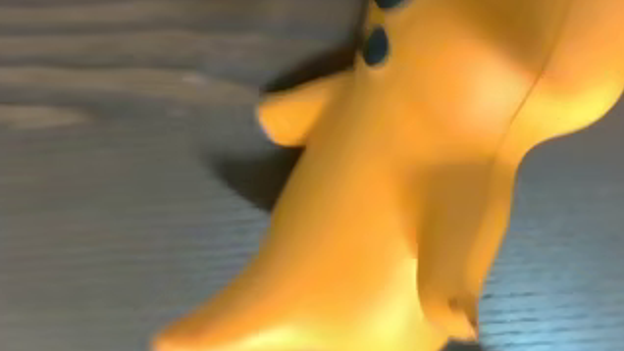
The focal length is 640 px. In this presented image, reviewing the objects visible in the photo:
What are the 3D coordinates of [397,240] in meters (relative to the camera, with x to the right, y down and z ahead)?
(0.020, 0.015, 0.148)

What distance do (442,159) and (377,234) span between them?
0.02 metres

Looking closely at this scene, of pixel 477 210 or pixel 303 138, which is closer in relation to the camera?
pixel 477 210

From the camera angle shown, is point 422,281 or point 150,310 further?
point 150,310

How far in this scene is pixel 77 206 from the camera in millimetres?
226

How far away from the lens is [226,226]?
0.723 feet

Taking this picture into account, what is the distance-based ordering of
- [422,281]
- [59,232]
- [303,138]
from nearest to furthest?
[422,281], [303,138], [59,232]

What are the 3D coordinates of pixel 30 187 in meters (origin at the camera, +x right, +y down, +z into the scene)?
(-0.093, 0.004, 0.226)

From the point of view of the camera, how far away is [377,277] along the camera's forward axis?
0.497 feet

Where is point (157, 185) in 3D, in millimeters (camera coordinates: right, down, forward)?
(-50, 4, 220)

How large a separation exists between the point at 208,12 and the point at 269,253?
81mm

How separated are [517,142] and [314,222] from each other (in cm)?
5.4

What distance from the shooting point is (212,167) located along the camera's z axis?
0.708 ft

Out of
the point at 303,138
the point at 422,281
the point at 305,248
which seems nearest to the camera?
the point at 422,281

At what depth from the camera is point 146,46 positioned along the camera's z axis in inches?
8.23

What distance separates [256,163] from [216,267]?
4.0 cm

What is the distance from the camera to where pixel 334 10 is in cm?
19.9

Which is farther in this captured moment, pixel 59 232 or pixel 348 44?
pixel 59 232

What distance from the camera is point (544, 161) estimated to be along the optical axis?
20.1 cm

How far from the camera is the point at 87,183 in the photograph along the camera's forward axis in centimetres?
22.3

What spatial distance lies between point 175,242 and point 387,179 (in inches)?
3.94

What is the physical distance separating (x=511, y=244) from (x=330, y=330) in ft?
0.27

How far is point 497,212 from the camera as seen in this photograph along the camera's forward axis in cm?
14.1
